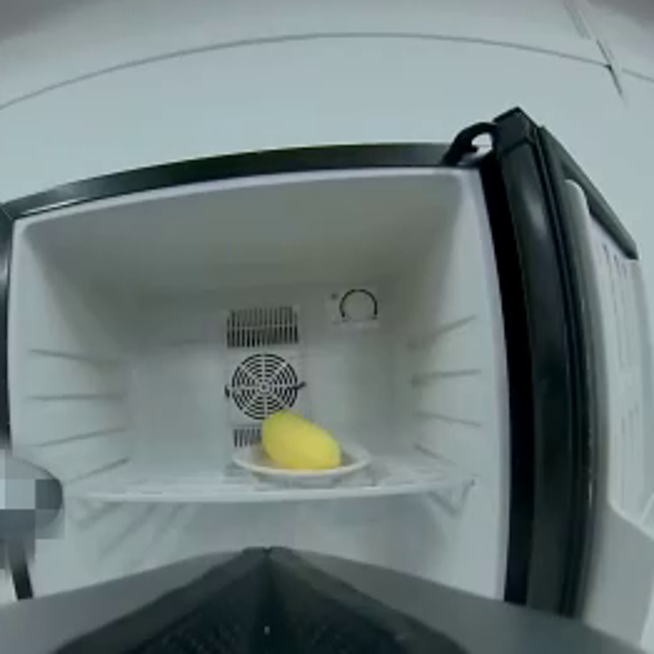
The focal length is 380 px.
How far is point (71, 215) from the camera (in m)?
0.267
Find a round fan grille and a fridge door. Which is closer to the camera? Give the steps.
Round fan grille: pixel (268, 385), depth ≈ 44.0 cm
Fridge door: pixel (565, 373), depth ≈ 19.1 cm
Depths: 19.1 < 44.0
Closer: fridge door
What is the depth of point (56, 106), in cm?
98.5
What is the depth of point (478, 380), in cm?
25.9
